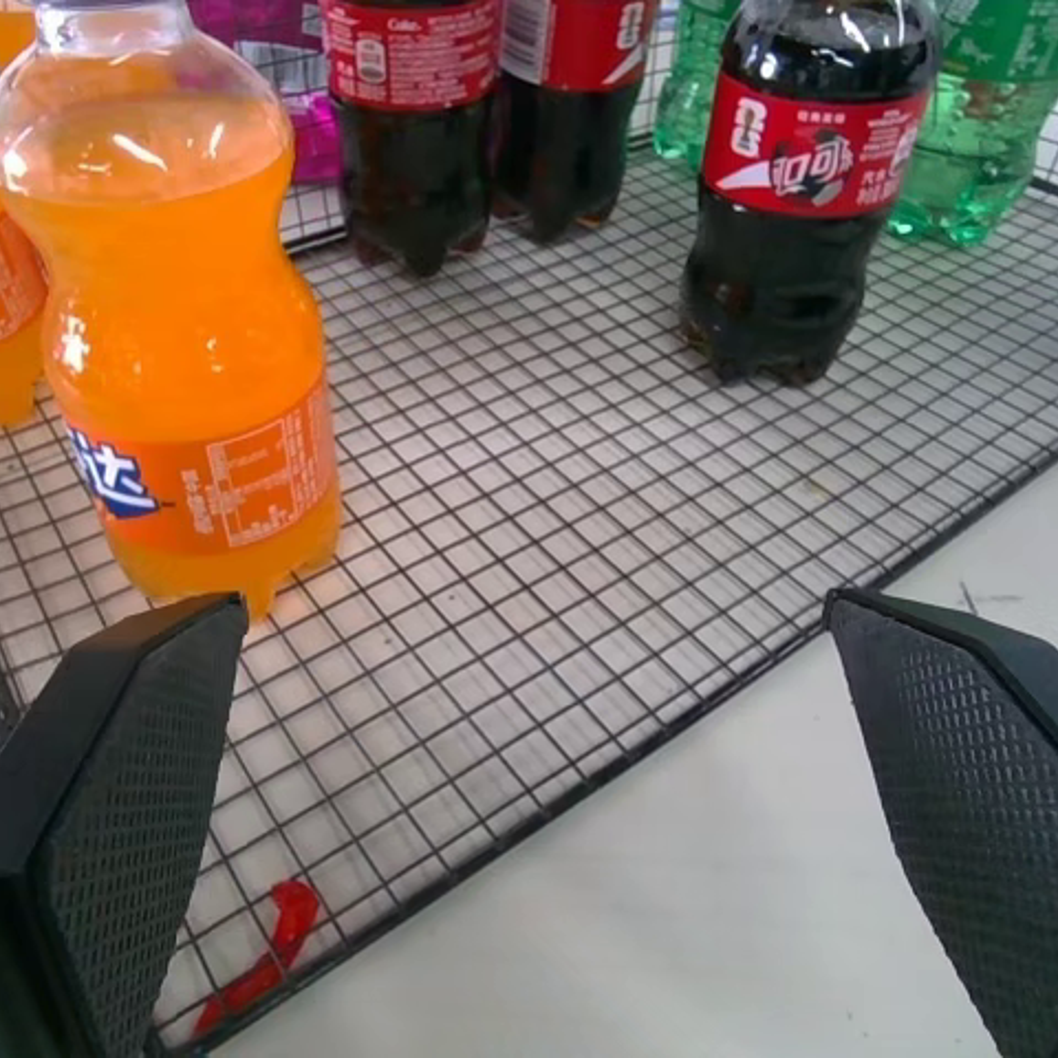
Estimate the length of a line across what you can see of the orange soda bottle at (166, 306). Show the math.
Actual size ≈ 5.7 cm
Edges: (44, 326), (308, 285)
Apparent size = √((308 − 44)² + (326 − 285)²) = 267 px
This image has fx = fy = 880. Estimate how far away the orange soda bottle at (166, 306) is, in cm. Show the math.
Distance = focal length × actual size / apparent size = 880 × 5.7 / 267 = 18.8 cm
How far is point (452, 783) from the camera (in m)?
0.203
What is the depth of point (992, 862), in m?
0.073
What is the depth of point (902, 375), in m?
0.310
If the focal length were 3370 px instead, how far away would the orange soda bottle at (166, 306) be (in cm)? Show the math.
Distance = focal length × actual size / apparent size = 3370 × 5.7 / 267 = 71.9 cm
